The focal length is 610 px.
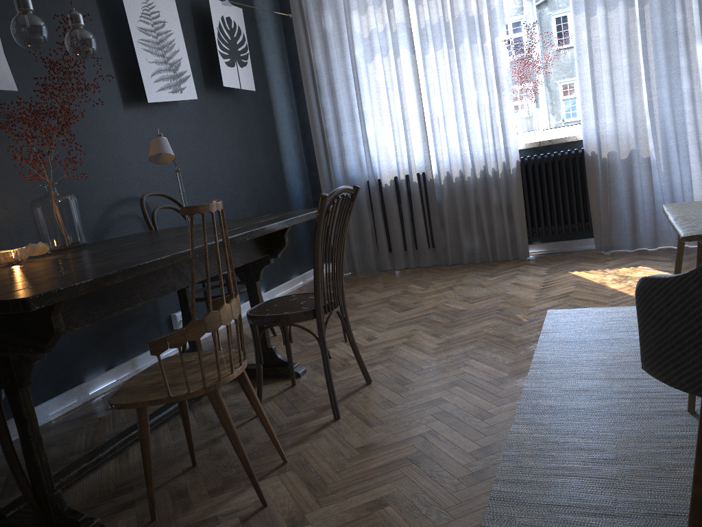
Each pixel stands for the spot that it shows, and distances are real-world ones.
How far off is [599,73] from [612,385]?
2.69 meters

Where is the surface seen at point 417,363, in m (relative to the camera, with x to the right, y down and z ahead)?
(0.29, 0.39, 2.65)

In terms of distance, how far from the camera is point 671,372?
1190 mm

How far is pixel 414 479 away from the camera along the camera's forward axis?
67.2 inches

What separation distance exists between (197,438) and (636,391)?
154 cm

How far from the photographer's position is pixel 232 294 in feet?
5.62

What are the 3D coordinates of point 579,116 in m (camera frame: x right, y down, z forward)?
(1.70, -1.17, 4.53)

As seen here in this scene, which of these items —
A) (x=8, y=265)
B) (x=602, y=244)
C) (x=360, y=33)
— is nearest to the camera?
(x=8, y=265)

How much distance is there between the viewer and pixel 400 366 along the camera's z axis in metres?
2.65

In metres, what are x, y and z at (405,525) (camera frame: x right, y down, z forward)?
(0.13, 0.62, 1.50)

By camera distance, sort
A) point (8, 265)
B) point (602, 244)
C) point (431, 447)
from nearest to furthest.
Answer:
point (431, 447), point (8, 265), point (602, 244)

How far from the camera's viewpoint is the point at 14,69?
271 cm

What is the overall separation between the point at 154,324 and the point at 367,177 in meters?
2.21

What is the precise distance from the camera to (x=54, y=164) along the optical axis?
287 cm

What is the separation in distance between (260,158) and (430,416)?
2.97 m

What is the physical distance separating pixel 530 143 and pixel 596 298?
1.65 m

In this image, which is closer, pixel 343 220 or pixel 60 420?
pixel 343 220

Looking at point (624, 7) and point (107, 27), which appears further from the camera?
point (624, 7)

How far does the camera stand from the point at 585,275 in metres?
3.72

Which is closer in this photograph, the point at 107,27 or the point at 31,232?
the point at 31,232

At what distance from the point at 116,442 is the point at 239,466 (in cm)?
52

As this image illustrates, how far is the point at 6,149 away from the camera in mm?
2642

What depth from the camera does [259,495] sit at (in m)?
1.69
